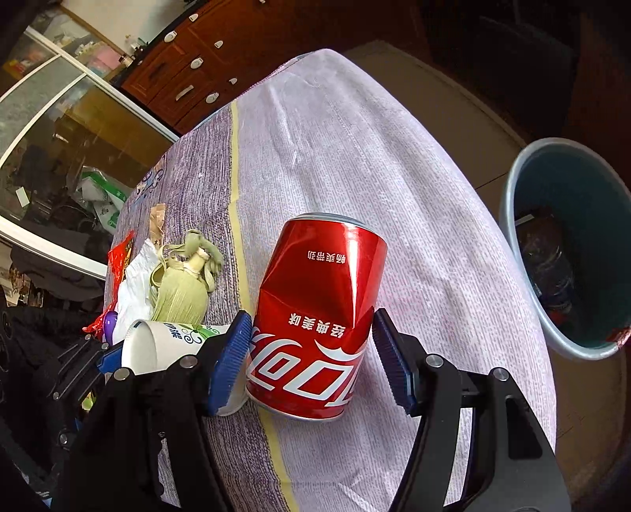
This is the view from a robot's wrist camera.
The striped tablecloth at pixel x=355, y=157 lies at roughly 182 mm from the camera.
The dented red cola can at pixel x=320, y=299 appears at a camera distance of 102 mm.
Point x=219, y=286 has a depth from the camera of 208 mm.
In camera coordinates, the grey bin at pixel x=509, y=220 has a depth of 157 mm.
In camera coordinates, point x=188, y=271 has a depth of 188 mm.
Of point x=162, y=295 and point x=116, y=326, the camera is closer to point x=162, y=295.
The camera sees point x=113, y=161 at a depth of 765 mm.
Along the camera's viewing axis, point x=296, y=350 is 97 mm out.
